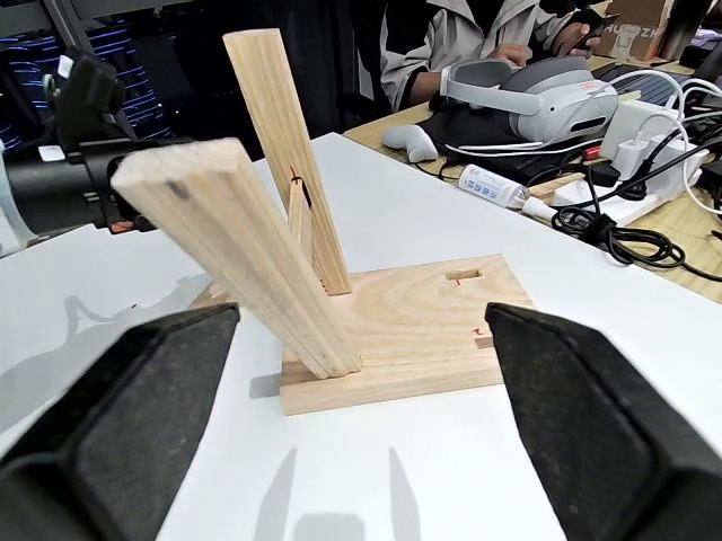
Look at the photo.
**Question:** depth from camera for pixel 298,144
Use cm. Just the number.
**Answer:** 22.5

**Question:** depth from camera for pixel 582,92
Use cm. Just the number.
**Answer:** 49.4

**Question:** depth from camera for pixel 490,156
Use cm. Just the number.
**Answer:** 54.4

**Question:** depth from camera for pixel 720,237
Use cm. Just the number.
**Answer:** 42.1

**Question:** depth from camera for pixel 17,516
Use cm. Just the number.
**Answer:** 4.4

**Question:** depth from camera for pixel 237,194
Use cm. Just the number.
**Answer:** 10.0

